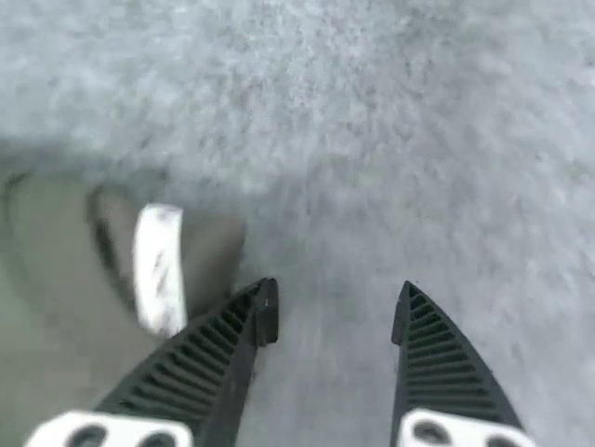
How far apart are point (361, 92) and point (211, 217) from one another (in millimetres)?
63

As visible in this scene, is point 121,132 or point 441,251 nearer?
point 121,132

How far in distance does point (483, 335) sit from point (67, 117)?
15.7 centimetres

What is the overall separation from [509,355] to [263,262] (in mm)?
99

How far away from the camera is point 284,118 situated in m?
0.134

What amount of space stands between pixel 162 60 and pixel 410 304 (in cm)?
10.2

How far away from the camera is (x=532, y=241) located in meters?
0.154

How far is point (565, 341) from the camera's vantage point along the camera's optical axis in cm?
16.1

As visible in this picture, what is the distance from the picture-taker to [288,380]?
0.475ft

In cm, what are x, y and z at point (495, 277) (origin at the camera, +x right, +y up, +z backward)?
(6.8, -1.9, -15.3)

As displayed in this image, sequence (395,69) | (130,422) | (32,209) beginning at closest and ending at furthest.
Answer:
(130,422) < (32,209) < (395,69)

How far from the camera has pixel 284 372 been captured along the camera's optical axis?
0.473ft

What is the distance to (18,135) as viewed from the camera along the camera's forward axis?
0.122 m

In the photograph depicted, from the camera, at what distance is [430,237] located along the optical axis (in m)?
0.147

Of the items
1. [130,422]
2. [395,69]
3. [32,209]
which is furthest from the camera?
[395,69]

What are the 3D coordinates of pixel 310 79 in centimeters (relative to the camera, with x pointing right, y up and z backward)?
(0.0, 4.6, -13.4)

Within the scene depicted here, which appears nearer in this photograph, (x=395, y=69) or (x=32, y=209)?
(x=32, y=209)

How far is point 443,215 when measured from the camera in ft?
0.483

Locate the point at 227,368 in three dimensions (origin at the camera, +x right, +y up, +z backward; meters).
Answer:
(-0.018, -0.032, -0.094)

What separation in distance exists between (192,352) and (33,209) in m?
0.063

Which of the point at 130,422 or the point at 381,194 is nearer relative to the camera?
the point at 130,422

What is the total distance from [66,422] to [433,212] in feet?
0.391

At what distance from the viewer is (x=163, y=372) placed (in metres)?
0.090
